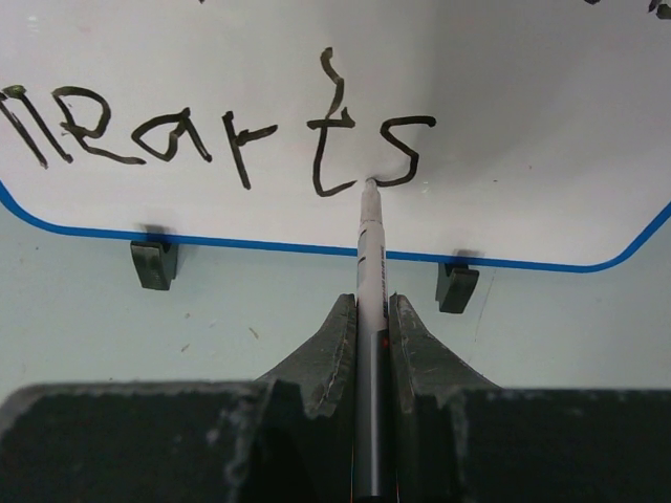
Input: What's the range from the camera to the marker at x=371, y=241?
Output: The depth is 16.2cm.
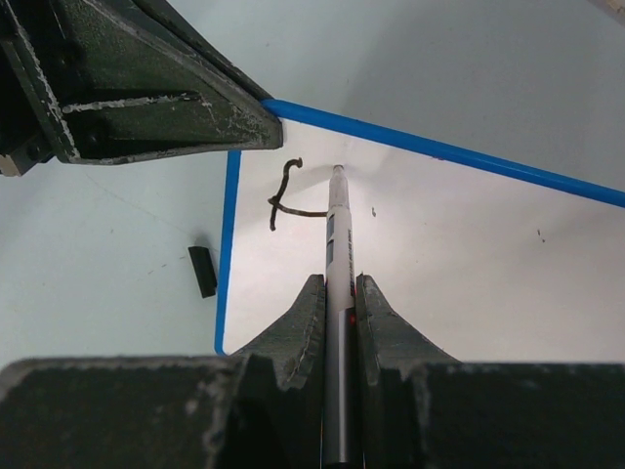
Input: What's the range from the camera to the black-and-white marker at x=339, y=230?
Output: The depth is 16.1cm.
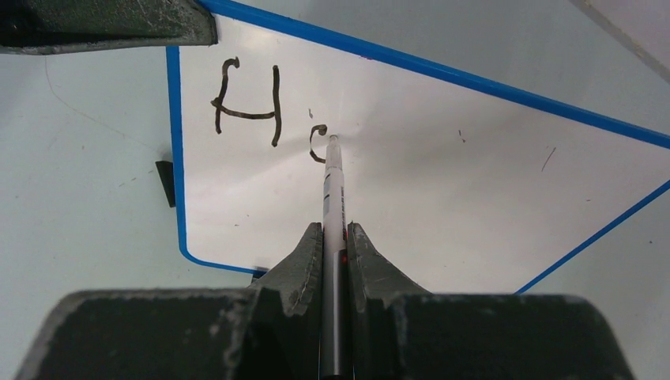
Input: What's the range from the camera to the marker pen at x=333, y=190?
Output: The depth is 16.0cm.
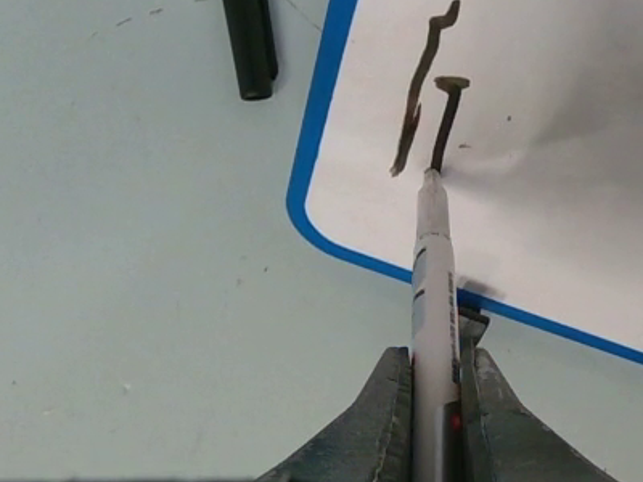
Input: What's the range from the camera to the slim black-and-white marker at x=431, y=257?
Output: The depth is 15.8cm.
